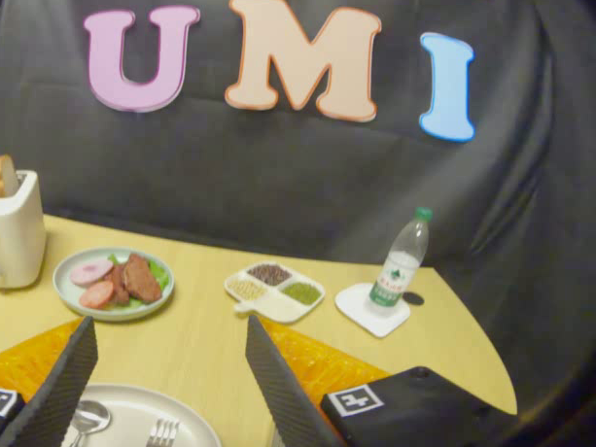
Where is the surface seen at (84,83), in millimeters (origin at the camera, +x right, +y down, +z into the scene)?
(-491, -397, 571)

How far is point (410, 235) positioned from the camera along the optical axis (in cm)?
50.2

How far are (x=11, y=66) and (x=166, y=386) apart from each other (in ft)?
3.19

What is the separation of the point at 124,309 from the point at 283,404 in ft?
1.36

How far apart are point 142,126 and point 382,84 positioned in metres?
0.58

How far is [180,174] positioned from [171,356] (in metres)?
0.49

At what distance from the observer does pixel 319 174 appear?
0.73 m

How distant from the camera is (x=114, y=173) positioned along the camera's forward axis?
685 mm

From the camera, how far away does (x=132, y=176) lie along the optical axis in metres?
0.69

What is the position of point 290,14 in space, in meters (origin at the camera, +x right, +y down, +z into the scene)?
(0.031, -0.520, 0.570)

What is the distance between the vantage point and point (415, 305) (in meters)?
0.60

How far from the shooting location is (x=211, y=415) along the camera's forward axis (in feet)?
1.00

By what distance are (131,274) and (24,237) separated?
193 millimetres

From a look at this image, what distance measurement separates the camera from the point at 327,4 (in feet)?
1.87

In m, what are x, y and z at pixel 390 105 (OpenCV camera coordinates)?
(0.236, -0.296, 0.680)

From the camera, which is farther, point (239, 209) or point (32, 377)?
point (239, 209)

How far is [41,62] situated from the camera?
0.52 metres

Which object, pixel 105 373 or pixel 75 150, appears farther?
pixel 75 150

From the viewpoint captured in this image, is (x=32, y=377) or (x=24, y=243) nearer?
(x=32, y=377)

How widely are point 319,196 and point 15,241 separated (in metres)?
0.64

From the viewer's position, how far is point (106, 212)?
2.399 feet

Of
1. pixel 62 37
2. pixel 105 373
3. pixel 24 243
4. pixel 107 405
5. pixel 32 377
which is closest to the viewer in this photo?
pixel 32 377

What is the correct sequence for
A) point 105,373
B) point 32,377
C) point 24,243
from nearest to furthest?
point 32,377 < point 105,373 < point 24,243
